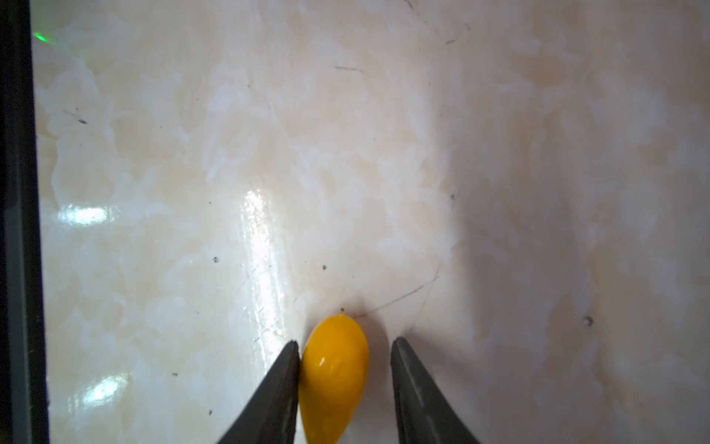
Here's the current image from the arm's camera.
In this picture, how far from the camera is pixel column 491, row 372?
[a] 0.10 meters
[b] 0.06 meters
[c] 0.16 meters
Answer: a
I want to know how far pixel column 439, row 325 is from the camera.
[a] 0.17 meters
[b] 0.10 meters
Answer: b
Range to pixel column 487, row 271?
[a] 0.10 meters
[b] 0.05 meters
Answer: a
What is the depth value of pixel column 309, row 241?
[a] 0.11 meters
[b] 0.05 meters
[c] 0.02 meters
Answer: a
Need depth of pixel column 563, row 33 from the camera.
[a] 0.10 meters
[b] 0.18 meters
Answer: a
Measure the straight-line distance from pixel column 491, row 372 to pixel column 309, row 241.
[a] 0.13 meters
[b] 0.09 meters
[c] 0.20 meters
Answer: b
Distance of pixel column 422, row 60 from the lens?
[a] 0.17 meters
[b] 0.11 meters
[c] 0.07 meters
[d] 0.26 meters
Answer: b
